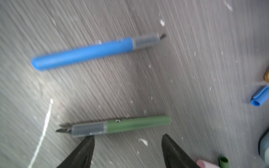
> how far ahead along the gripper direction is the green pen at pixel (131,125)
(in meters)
0.014 m
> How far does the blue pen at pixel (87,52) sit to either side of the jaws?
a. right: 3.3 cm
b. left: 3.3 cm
b.
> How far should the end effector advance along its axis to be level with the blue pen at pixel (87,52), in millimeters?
21 mm
